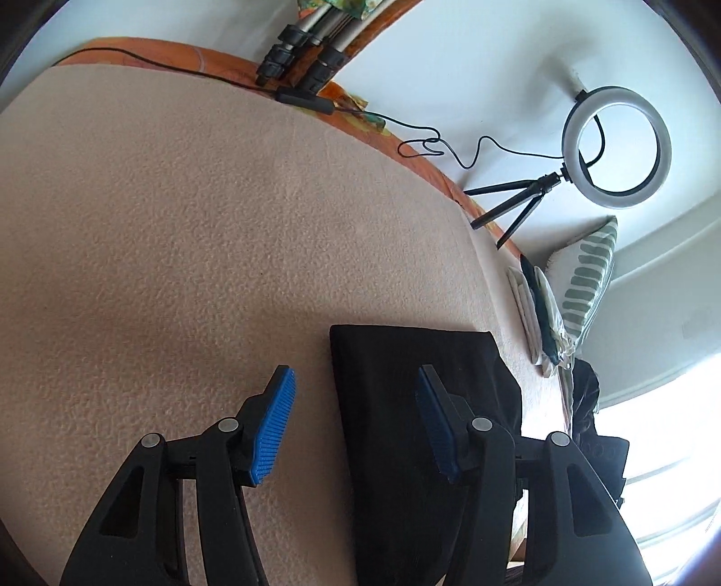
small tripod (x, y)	[535, 189]
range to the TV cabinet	can't see any TV cabinet
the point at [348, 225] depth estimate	21.3cm
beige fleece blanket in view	yes
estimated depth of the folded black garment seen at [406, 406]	16.0cm
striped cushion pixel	[590, 280]
